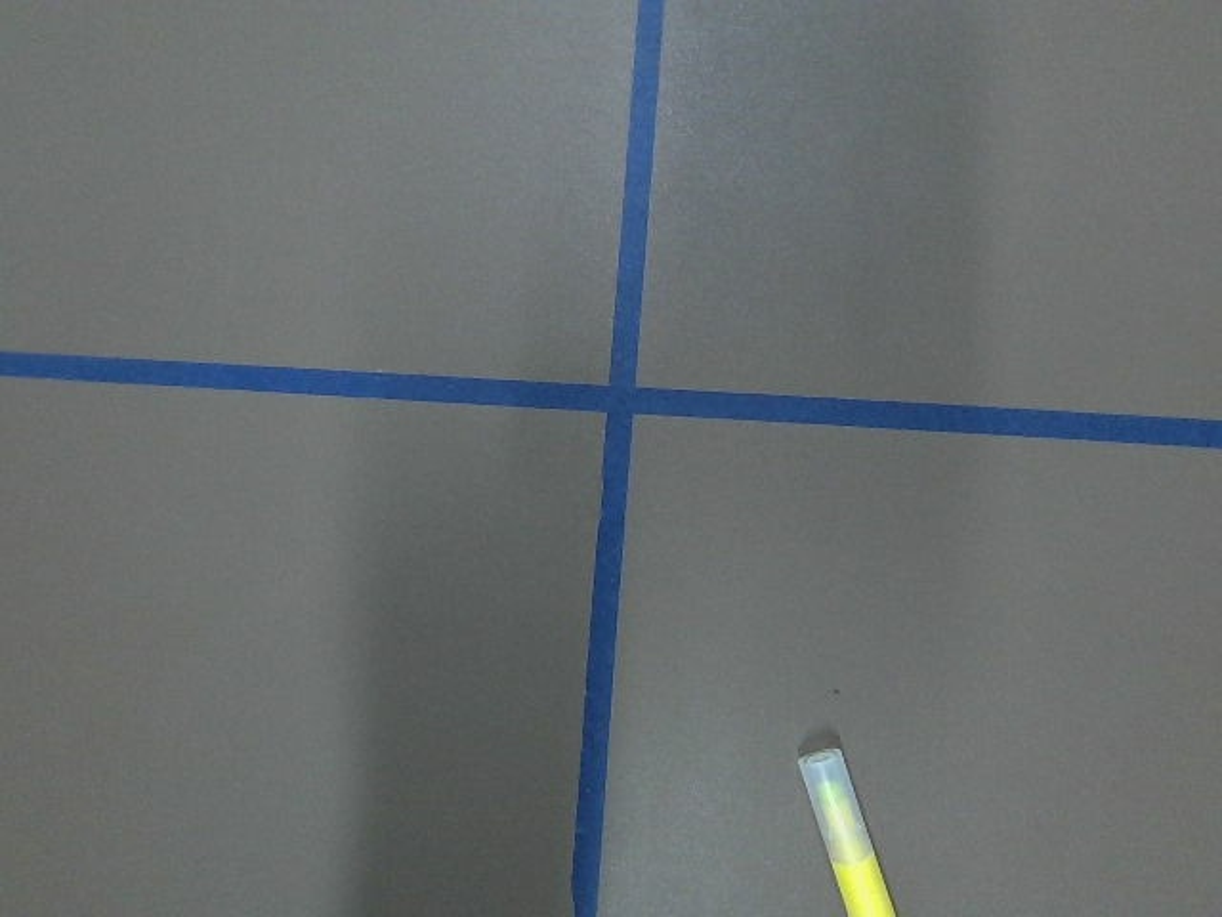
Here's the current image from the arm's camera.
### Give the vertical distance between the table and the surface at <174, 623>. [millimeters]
0 millimetres.

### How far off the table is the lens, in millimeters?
329 millimetres.

